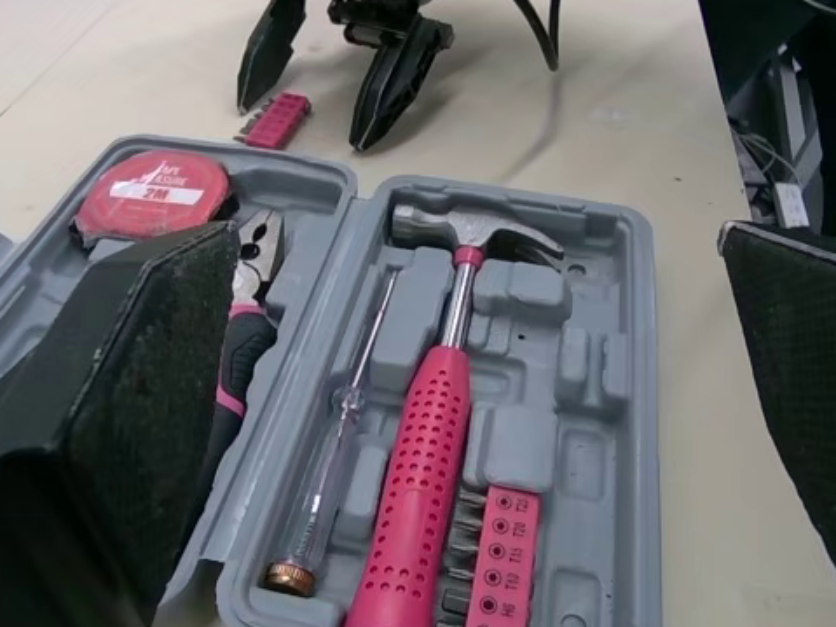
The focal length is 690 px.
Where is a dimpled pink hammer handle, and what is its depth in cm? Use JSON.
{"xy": [393, 605], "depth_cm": 18.1}
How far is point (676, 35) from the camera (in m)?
0.466
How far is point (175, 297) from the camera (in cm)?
7.5
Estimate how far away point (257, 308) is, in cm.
25.4
